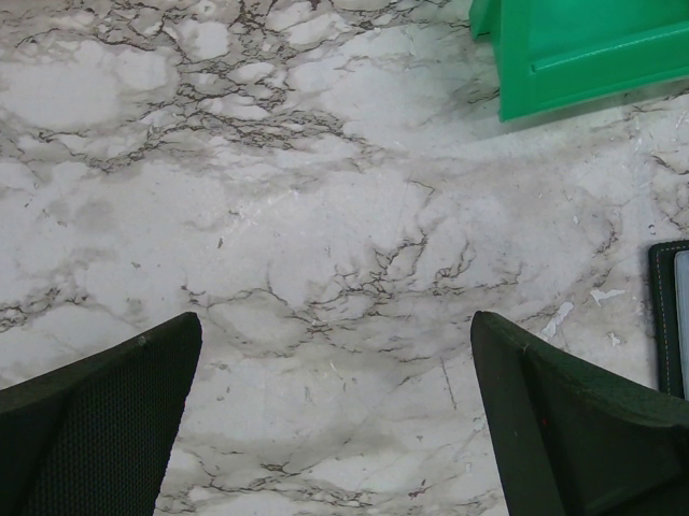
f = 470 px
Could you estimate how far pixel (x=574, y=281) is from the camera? 25.3 centimeters
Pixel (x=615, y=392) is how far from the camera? 7.9 centimeters
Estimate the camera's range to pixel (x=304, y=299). 27.5 centimeters
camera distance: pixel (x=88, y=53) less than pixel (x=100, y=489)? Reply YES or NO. NO
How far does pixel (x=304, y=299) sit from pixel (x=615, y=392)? 20.8 centimeters
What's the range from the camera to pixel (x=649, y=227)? 24.6 centimeters
